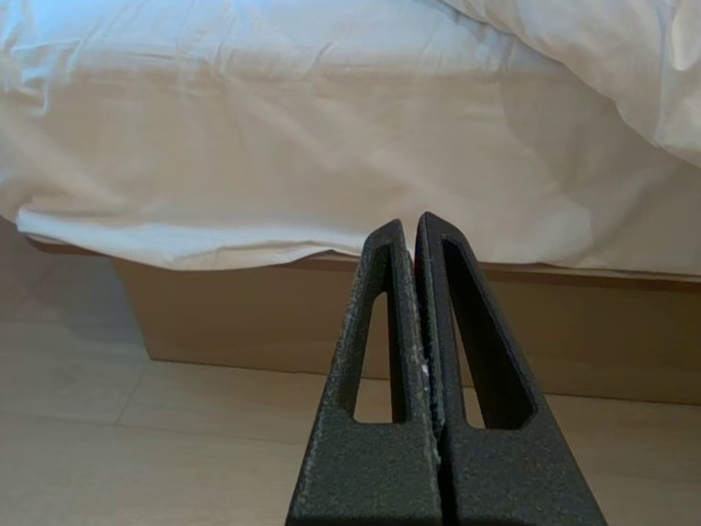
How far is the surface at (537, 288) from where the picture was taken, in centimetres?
Around 78.8 centimetres.

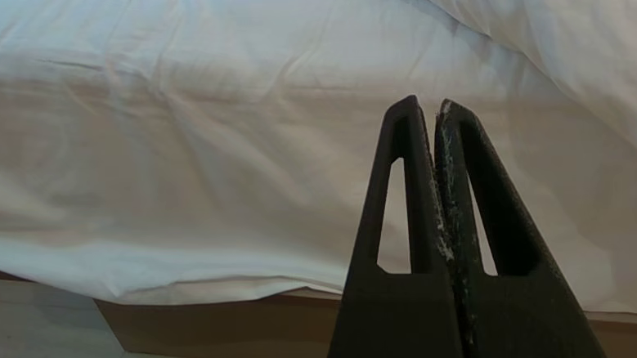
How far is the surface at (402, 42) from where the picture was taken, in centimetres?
Around 41.2 centimetres.

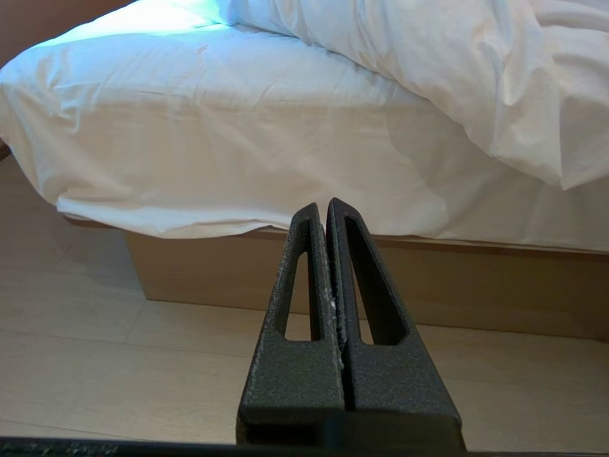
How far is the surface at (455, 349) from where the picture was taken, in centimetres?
Around 89.2 centimetres.

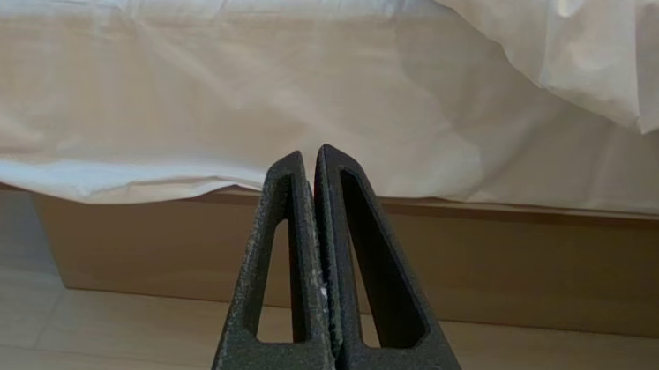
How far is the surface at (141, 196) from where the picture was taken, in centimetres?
Around 70.4 centimetres.

